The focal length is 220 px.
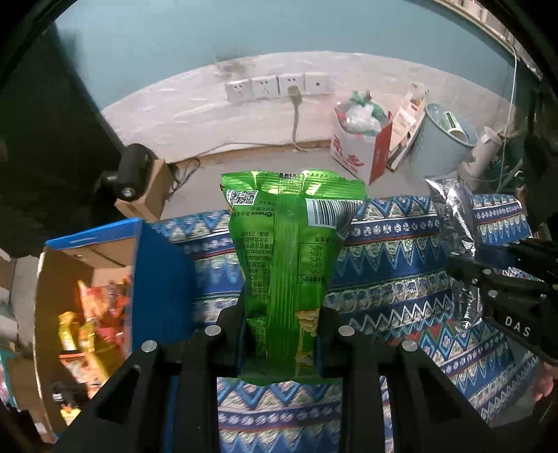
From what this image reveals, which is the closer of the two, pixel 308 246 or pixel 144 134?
pixel 308 246

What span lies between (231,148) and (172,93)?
1.134 feet

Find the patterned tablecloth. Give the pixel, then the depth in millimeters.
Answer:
(391, 279), 234 millimeters

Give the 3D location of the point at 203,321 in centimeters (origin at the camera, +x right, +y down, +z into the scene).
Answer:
(-8.4, 9.8, 21.8)

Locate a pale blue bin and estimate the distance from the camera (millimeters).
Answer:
(443,139), 503 millimeters

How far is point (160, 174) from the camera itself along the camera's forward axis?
29.66 inches

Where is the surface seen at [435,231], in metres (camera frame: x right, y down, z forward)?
(0.221, -0.005, 0.242)

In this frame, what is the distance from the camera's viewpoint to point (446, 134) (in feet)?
1.553

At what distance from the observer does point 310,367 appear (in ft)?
0.273

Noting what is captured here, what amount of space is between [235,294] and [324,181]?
6.34 inches

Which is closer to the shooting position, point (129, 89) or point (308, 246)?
point (308, 246)

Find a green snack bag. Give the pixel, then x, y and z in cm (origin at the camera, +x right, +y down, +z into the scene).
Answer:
[289, 258], at (0.5, 0.9, 8.6)

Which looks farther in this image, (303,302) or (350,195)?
(350,195)

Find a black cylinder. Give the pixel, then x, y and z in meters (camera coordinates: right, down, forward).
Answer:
(140, 181), at (-0.506, -0.197, 0.652)

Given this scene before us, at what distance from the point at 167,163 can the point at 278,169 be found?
1.652ft

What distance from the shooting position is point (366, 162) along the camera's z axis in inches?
24.16

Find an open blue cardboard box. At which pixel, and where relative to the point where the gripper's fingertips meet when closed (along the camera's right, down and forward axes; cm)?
[157,279], offset (-10.7, 0.5, 3.7)

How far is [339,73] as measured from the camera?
0.530 metres

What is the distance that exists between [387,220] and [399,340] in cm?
15.2

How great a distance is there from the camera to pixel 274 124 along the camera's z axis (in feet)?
2.388

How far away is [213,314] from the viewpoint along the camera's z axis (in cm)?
21.7

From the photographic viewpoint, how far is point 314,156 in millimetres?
812
